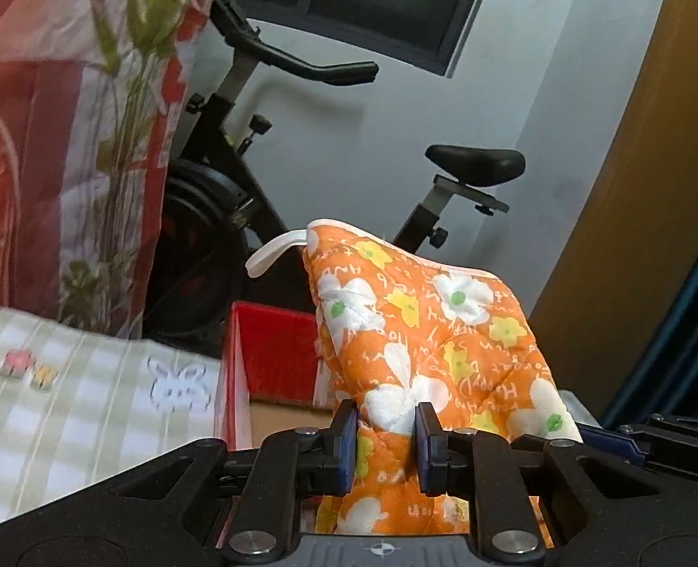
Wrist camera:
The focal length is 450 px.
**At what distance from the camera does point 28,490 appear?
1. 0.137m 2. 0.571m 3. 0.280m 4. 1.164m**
3. 0.280m

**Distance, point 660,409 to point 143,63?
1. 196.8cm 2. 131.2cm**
2. 131.2cm

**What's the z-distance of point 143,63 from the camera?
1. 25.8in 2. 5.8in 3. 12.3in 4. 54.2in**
1. 25.8in

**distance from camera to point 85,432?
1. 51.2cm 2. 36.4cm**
2. 36.4cm

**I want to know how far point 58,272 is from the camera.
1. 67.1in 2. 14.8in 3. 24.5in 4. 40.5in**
3. 24.5in

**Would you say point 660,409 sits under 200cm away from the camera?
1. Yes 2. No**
1. Yes

